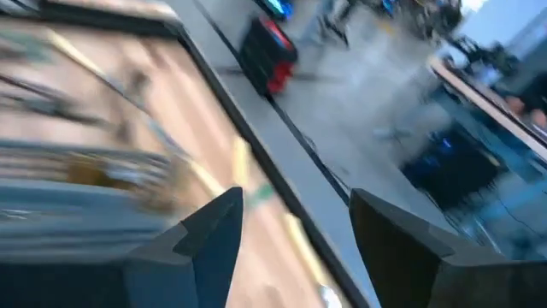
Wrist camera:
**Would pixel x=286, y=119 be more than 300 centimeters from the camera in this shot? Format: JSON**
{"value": false}

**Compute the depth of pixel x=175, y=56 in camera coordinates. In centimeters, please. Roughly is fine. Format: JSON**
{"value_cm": 63}

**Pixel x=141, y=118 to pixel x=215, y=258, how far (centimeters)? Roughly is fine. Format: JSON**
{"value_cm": 45}

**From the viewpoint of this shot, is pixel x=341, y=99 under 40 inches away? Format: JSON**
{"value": false}

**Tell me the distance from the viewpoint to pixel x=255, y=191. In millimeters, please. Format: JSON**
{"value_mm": 468}

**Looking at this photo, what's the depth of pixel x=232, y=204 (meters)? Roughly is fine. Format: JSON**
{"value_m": 0.09}

